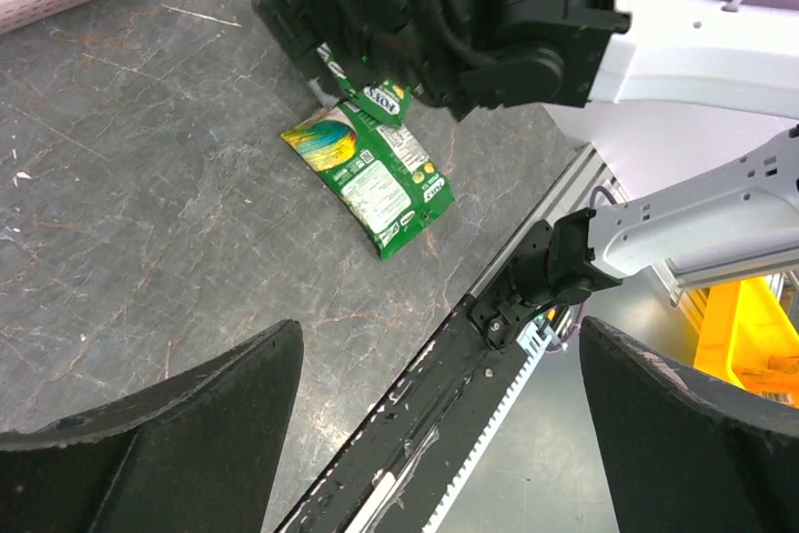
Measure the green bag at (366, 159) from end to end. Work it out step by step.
Physical span ≈ 16.1 cm
Endpoints: (324, 108), (423, 229)
Span in the image = sqrt((423 - 324)^2 + (229 - 108)^2) = 156 px
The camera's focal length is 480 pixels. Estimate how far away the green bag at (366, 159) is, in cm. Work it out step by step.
Distance = focal length * physical span / span in the image = 480 * 16.1 / 156 = 49.5 cm
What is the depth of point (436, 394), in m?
0.510
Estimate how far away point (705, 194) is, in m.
0.390
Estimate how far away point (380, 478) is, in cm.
45.4
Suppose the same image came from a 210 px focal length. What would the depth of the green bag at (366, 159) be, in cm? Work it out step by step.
Distance = focal length * physical span / span in the image = 210 * 16.1 / 156 = 21.7 cm
